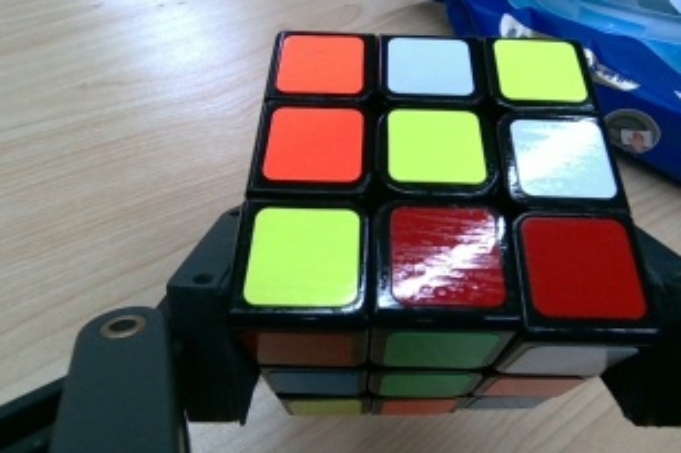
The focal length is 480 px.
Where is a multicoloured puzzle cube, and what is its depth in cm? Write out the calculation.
Pixel: (433, 216)
Edge pixels: (242, 223), (631, 223)
Size in the image = 631 - 242 = 389 px
Real size ~ 5.9 cm
Distance from the camera = focal length * real size / size in the image = 480 * 5.9 / 389 = 7.3 cm
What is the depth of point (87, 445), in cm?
5.0
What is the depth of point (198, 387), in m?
0.076
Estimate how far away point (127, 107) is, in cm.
20.1
